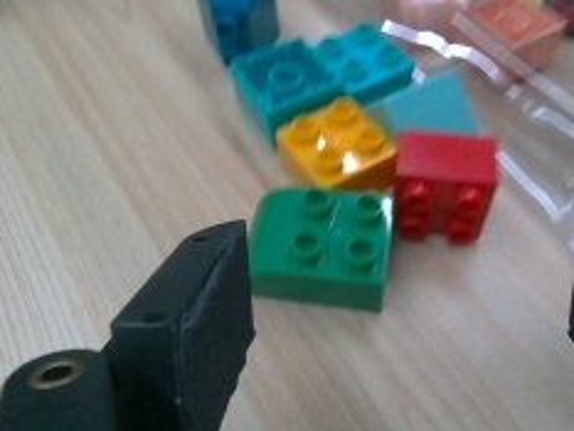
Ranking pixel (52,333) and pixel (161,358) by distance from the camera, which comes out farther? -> pixel (52,333)
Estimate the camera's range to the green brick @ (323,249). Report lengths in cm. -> 15.8 centimetres
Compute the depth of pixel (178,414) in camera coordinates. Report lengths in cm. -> 6.9 centimetres
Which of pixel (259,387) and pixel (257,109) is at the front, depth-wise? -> pixel (259,387)
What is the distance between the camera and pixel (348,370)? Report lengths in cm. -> 15.8 centimetres
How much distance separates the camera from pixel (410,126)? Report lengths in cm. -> 17.9 centimetres
